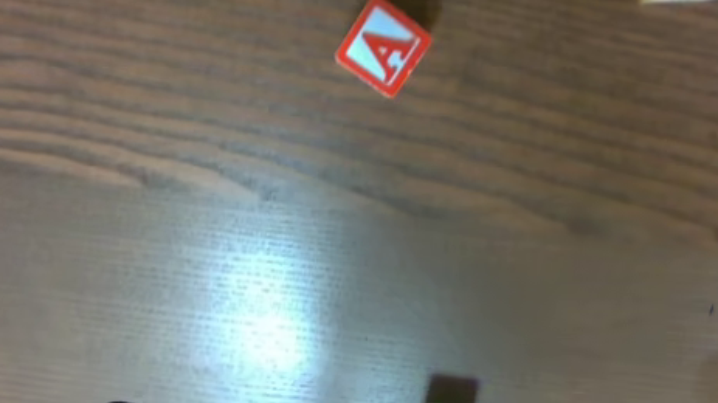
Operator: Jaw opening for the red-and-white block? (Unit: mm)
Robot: 29 mm
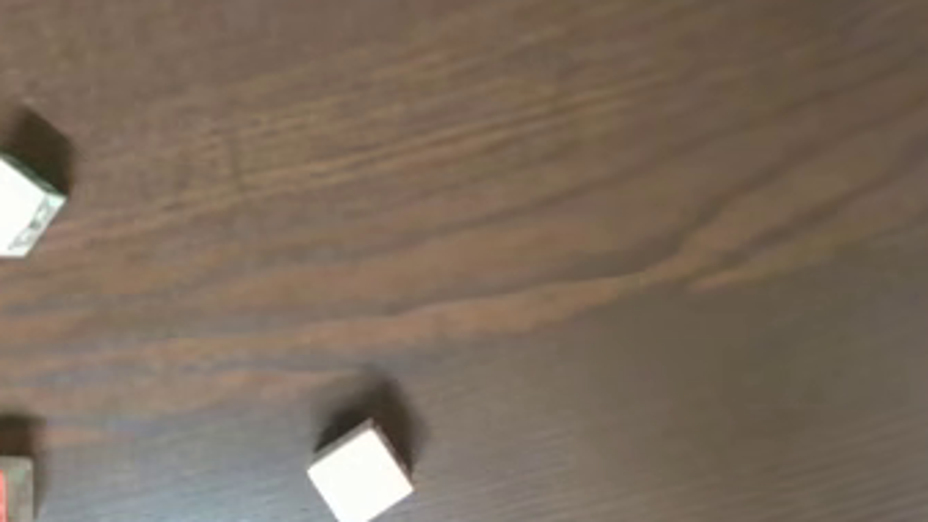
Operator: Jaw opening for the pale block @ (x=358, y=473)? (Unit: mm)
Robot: 32 mm
